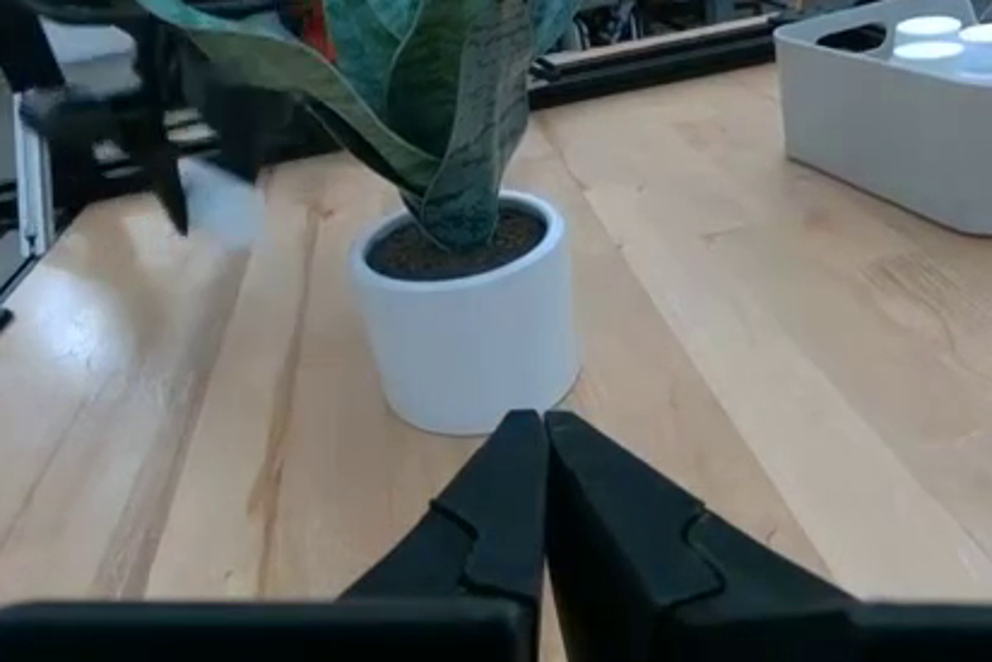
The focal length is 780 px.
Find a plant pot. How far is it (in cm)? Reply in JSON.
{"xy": [475, 352], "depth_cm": 31.5}
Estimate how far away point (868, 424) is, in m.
0.302
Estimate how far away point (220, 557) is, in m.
0.300
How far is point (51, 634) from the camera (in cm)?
3.4
